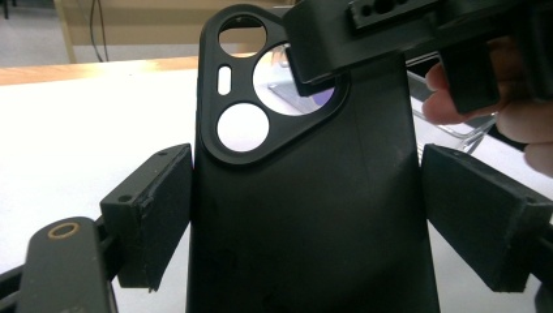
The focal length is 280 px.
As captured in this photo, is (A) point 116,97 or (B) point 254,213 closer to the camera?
(B) point 254,213

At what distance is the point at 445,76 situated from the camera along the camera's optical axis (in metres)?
0.134

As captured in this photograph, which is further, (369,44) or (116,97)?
(116,97)

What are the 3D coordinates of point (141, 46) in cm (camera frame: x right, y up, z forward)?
(-67.7, 55.5, 142.1)

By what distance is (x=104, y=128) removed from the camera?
0.899 ft

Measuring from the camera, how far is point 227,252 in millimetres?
78

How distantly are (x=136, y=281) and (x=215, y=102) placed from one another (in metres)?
0.053

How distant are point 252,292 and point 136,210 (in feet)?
0.125

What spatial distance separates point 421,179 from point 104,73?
458 mm

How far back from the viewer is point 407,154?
0.276ft

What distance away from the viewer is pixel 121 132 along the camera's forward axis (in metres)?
0.273

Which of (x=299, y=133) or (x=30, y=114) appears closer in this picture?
(x=299, y=133)

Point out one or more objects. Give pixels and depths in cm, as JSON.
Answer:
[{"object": "phone case", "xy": [307, 221], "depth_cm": 7.9}]

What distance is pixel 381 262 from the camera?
0.077 meters

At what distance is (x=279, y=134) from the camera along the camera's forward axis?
8.4 centimetres

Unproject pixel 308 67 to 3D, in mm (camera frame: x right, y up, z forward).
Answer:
(11, 29, 92)

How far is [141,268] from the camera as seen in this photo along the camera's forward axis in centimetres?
6.5

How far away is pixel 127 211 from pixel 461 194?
0.269 feet
